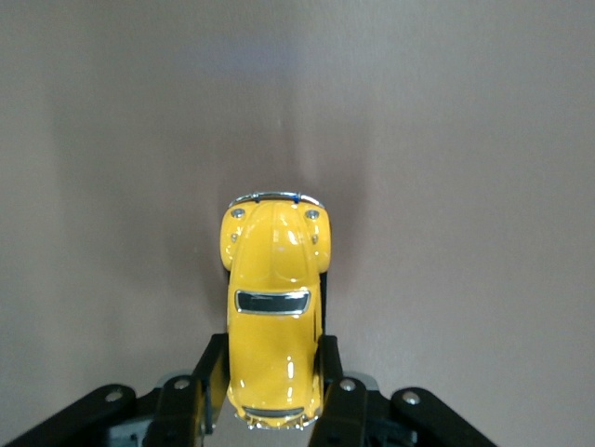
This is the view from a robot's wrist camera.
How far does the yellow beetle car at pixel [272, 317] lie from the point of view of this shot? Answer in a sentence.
The estimated depth of the yellow beetle car at pixel [272, 317] from the camera is 140 mm.
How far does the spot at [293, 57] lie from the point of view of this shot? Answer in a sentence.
The estimated depth of the spot at [293, 57] from the camera is 153 mm.
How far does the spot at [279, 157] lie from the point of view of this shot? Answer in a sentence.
The estimated depth of the spot at [279, 157] from the camera is 161 mm.
